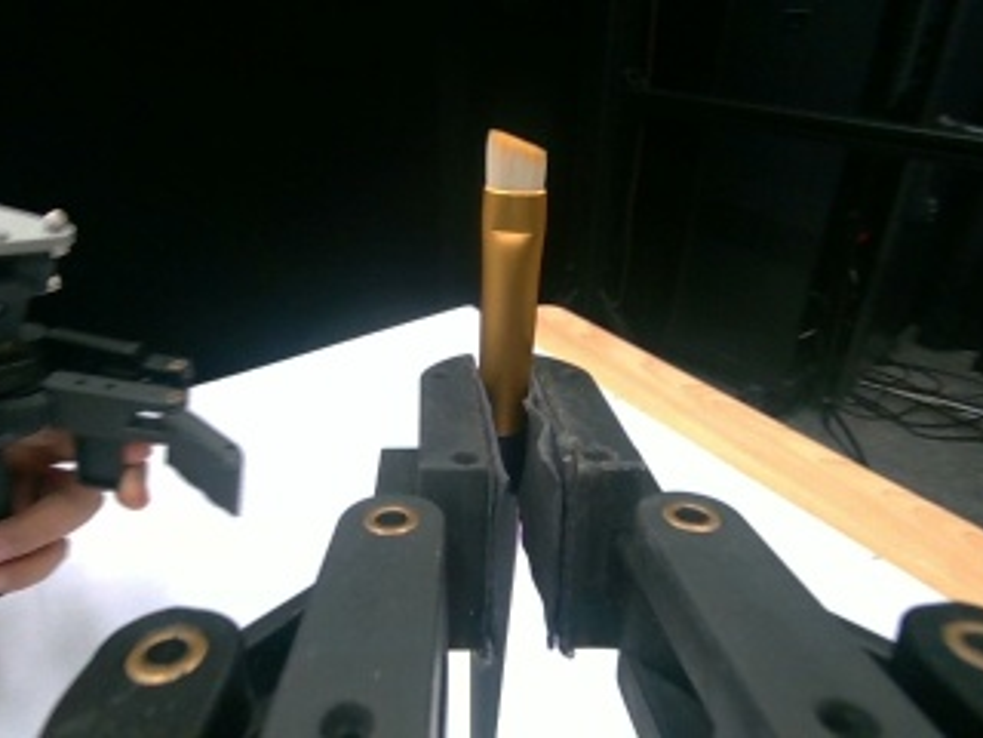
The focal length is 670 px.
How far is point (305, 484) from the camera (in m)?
0.43
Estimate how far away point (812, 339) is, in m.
1.56
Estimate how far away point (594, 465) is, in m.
0.08
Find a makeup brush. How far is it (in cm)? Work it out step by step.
Pixel: (508, 244)
Edges: (508, 447), (516, 140)
Size in the image = √((516 - 508)² + (447 - 140)²) = 307 px
Actual size ≈ 4.5 cm
Depth = focal length · actual size / size in the image = 670 · 4.5 / 307 = 9.8 cm
